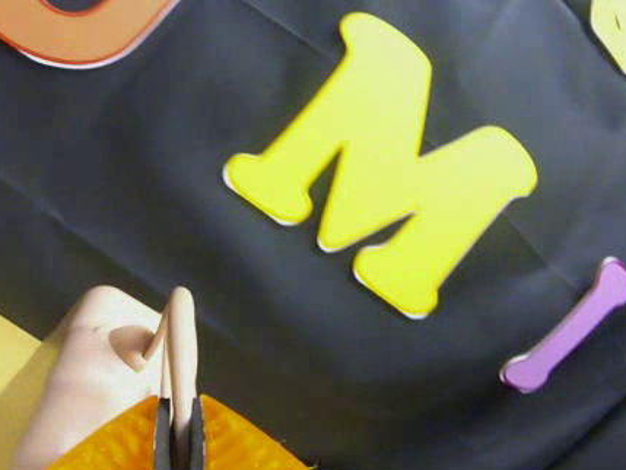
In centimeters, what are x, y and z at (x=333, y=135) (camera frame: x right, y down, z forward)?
(2.6, -12.3, 49.9)

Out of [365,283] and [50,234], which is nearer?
[50,234]

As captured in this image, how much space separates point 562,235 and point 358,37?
446 mm

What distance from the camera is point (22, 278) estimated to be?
0.466 m

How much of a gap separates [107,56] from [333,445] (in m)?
0.688

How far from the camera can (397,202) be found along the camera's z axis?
543mm

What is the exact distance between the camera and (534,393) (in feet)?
2.412

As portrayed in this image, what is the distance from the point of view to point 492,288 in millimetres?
624

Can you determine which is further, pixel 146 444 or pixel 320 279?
pixel 320 279

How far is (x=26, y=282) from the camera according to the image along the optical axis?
1.541 feet

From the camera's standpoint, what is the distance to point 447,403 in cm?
68.1

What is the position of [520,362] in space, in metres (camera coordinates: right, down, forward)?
(0.353, 0.235, 0.686)

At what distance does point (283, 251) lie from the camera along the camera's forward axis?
526mm

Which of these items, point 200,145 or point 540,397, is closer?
point 200,145

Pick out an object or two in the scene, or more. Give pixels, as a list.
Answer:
- suitcase [98, 374]

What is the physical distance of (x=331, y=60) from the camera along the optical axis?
47.7cm

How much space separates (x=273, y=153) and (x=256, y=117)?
0.048 metres

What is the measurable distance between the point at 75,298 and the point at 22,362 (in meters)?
0.115
